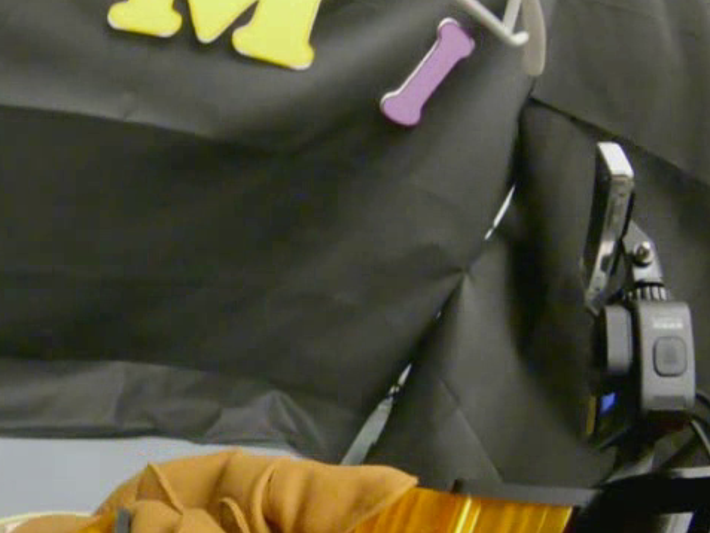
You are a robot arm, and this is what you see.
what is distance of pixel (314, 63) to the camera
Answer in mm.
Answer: 684 mm.
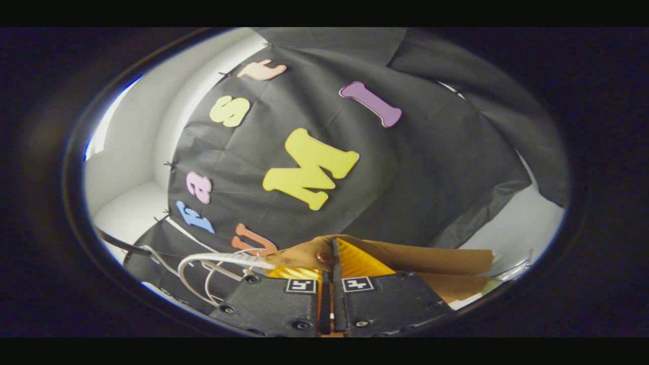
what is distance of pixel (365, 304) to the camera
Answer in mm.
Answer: 59 mm.
